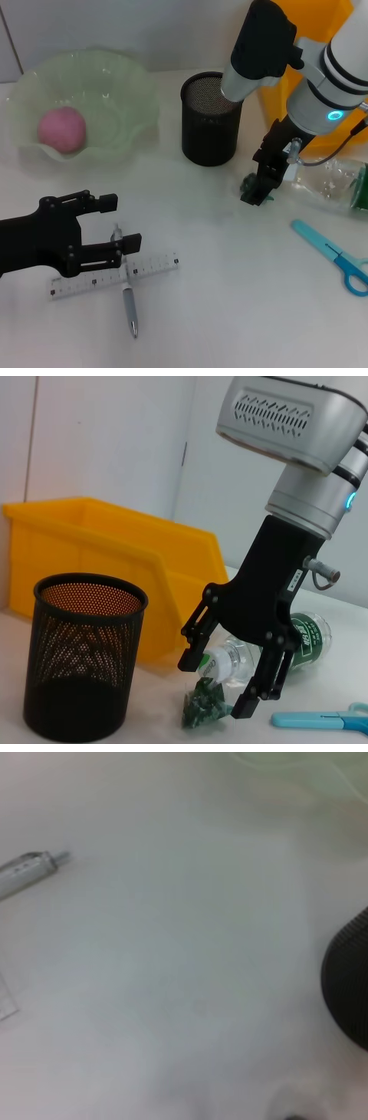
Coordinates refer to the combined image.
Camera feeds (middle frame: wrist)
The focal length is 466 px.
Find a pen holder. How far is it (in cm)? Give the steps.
Pixel: (82, 656)
Endpoints: (29, 653), (134, 663)
Span in pixels = sqrt((134 - 29)^2 + (663 - 653)^2) = 105 px
Physical span ≈ 7.5 cm
Depth = focal length * physical span / span in pixels = 466 * 7.5 / 105 = 33.3 cm
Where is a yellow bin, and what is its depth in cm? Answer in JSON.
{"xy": [108, 561], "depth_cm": 44.8}
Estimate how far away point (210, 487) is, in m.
0.871
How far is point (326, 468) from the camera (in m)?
0.292
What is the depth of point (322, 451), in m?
0.284
